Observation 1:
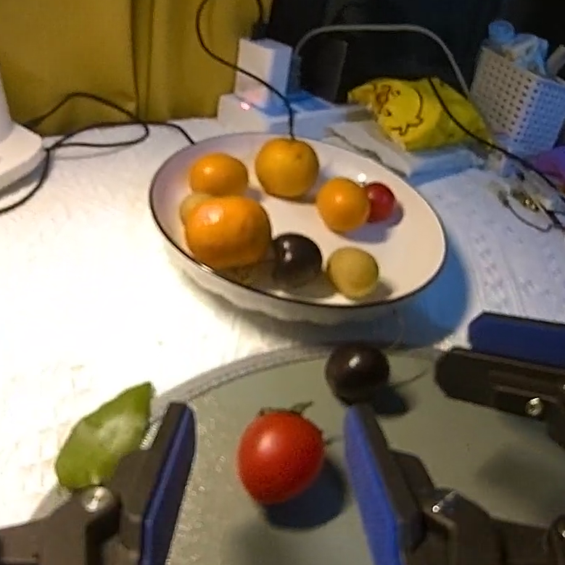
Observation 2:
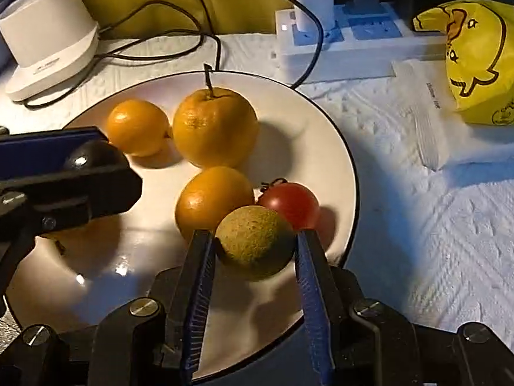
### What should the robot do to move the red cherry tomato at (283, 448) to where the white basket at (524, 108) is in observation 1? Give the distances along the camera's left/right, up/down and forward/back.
10.8 inches right / 10.3 inches up / 9.7 inches forward

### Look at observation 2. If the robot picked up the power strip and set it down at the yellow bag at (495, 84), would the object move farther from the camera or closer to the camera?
closer

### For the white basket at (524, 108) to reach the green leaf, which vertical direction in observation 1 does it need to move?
down

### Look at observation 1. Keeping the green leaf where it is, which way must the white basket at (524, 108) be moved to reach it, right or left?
left

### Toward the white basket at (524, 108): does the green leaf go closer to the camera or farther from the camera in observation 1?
farther

